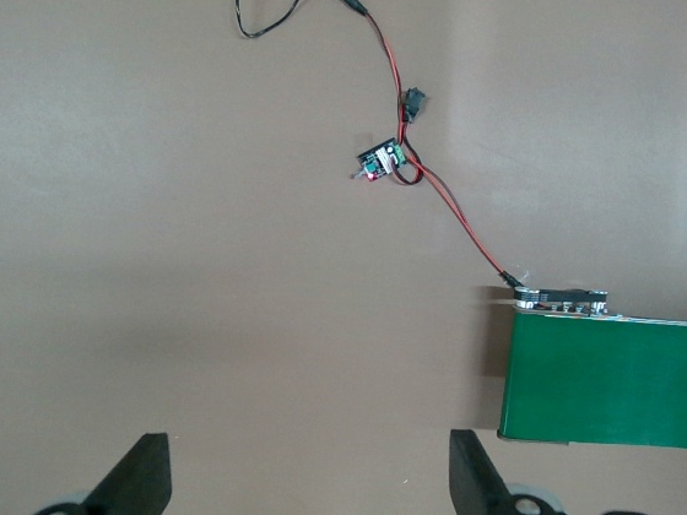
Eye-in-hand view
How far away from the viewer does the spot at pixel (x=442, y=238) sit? 589 millimeters
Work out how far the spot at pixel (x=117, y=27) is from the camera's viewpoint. 547 millimeters
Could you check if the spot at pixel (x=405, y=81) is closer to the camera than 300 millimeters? no
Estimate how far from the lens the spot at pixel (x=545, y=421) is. 546 millimeters
